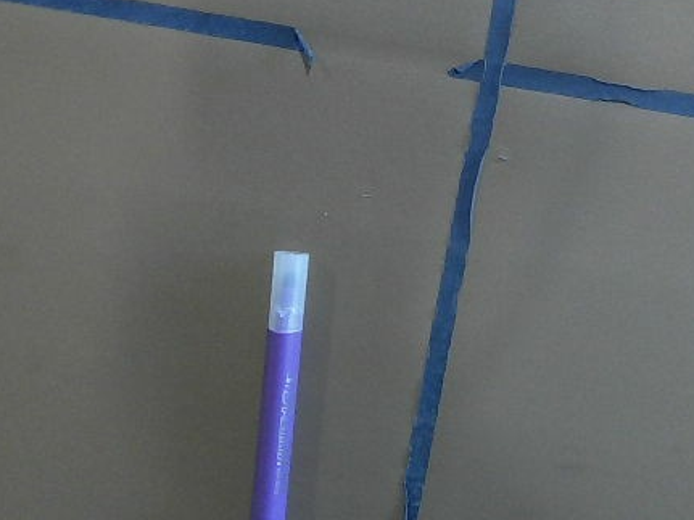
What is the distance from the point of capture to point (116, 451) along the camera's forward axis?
36.5 cm

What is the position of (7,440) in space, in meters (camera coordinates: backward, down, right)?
(-0.371, 0.085, -0.161)

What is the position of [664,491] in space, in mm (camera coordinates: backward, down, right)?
(-333, 106, 145)

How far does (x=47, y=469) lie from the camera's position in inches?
14.55

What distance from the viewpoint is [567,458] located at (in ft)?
1.109

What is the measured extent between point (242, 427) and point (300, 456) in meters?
0.030

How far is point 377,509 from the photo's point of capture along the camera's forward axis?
0.351 metres

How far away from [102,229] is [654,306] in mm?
256

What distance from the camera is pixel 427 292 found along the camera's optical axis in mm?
340

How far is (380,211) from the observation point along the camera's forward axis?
339mm

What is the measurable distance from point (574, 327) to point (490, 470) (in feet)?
0.252

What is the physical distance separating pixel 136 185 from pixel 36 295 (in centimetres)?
7.1

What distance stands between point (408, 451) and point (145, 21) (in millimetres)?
231

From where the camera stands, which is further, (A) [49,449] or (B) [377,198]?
(A) [49,449]

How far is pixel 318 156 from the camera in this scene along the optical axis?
34.1 cm

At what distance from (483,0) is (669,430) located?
212 mm

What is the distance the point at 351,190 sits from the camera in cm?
34.0

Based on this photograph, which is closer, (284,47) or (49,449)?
(284,47)

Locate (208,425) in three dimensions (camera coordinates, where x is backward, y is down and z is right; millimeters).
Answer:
(-358, 77, -64)

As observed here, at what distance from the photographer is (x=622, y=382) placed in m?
0.332
